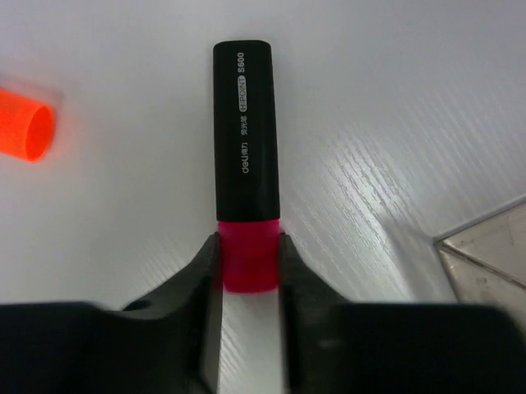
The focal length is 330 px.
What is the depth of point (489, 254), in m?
0.147
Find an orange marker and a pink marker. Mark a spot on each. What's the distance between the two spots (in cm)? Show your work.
Orange marker: pixel (26, 118), depth ≈ 13.2 cm
Pink marker: pixel (247, 189), depth ≈ 13.3 cm
Offset in the image plane ≈ 9.5 cm
Depth offset = 13.3 - 13.2 = 0.1 cm
Straight-line distance = √(offset in the image plane² + depth offset²) = √(9.5² + 0.1²) = 9.5 cm
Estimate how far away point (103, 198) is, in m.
0.150
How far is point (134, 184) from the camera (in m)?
0.149
